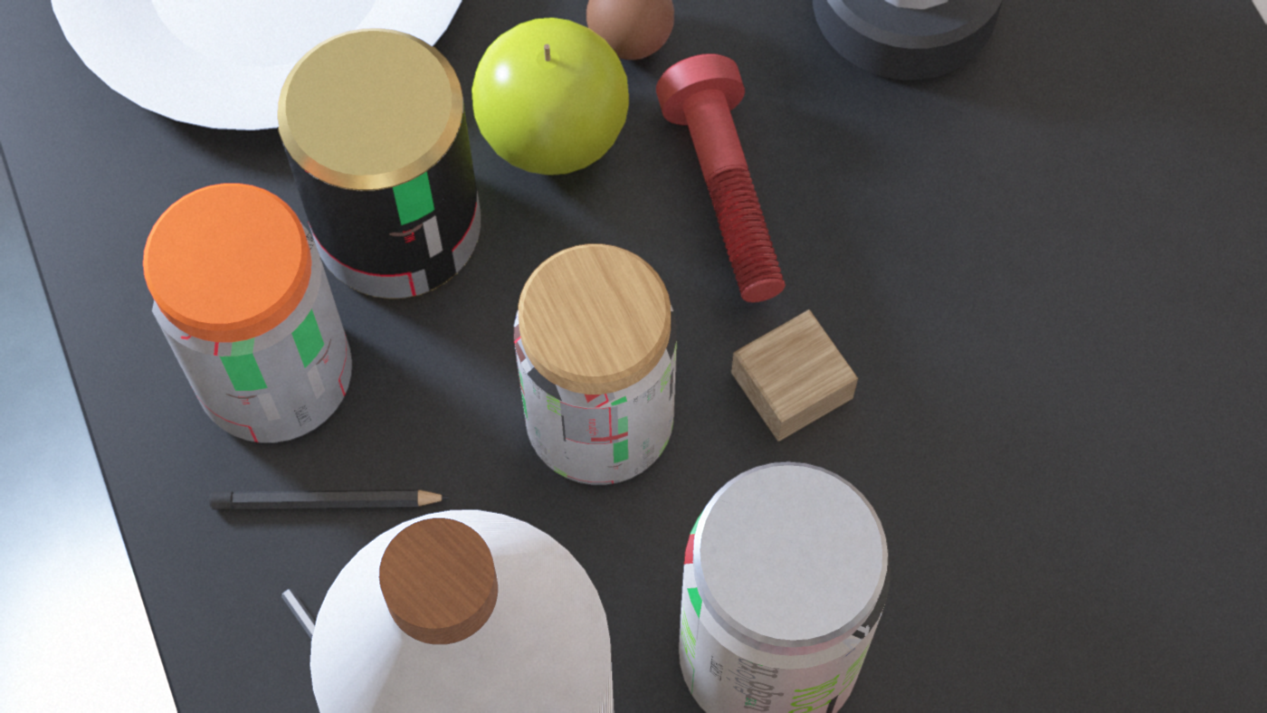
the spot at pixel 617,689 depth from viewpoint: 84 cm
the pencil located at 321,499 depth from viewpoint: 87 cm
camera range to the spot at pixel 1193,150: 94 cm
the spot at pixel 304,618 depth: 85 cm
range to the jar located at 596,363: 78 cm
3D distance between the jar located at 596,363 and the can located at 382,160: 12 cm
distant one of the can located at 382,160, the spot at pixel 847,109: the spot at pixel 847,109
